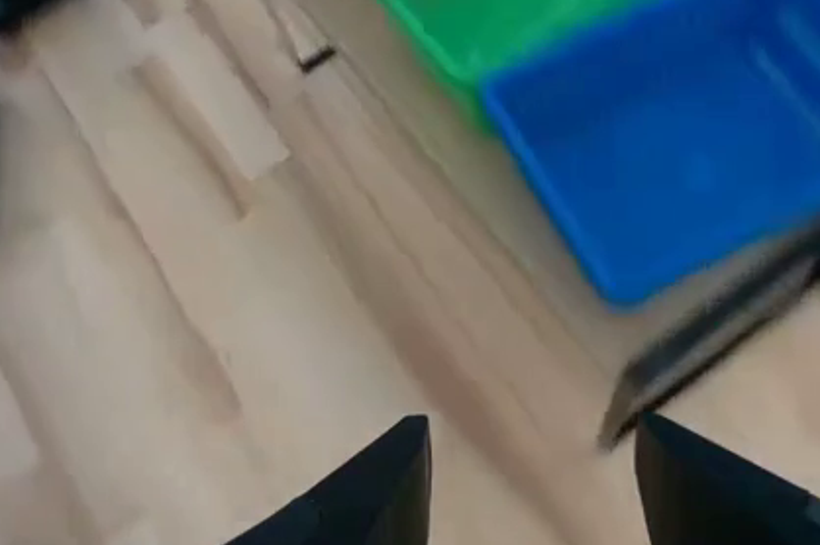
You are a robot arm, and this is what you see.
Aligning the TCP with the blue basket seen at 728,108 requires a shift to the right.
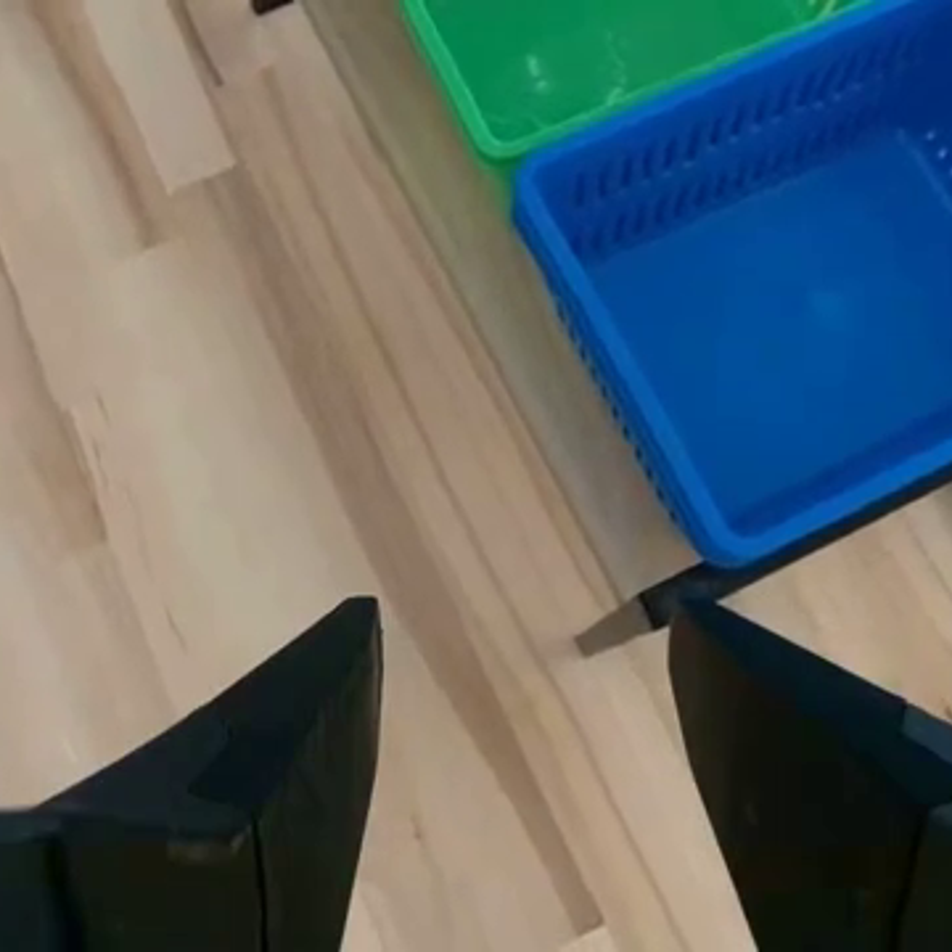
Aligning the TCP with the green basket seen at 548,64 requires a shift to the right.
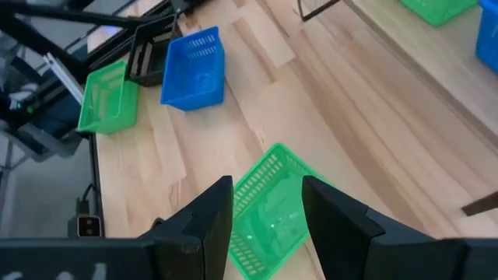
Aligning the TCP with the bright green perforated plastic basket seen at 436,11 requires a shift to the right.
